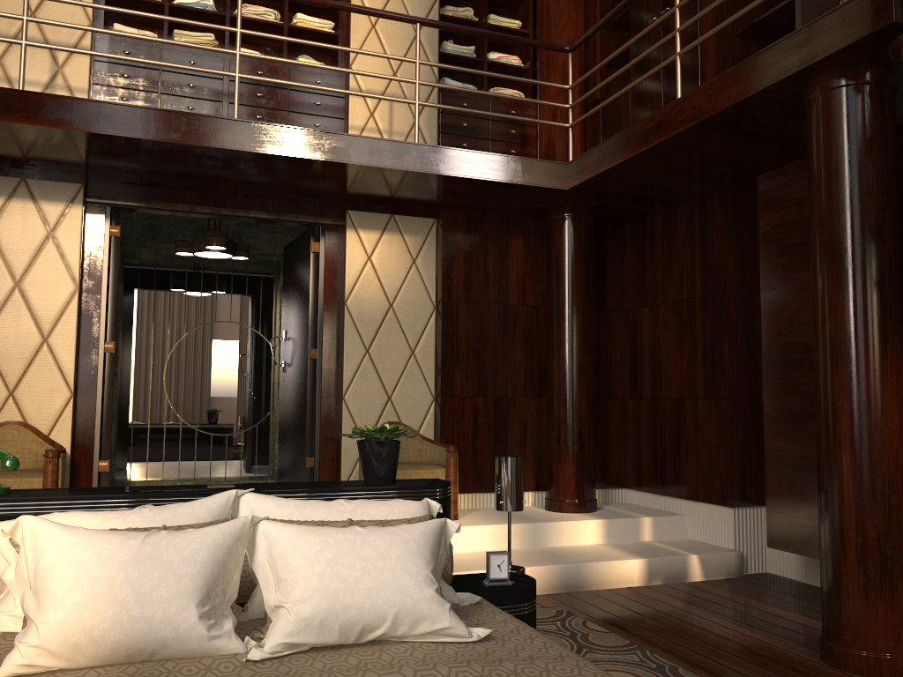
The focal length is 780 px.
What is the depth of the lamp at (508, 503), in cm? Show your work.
Opposite edges: (509, 456), (510, 576)
True size: about 40.3 cm
Apparent size = sqrt((510 - 509)^2 + (576 - 456)^2) = 120 px
Distance from the camera = focal length * true size / apparent size = 780 * 40.3 / 120 = 261.9 cm
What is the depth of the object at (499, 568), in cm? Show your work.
Opposite edges: (497, 551), (497, 586)
True size: about 11.0 cm
Apparent size = 586 - 551 = 35 px
Distance from the camera = focal length * true size / apparent size = 780 * 11.0 / 35 = 245.1 cm
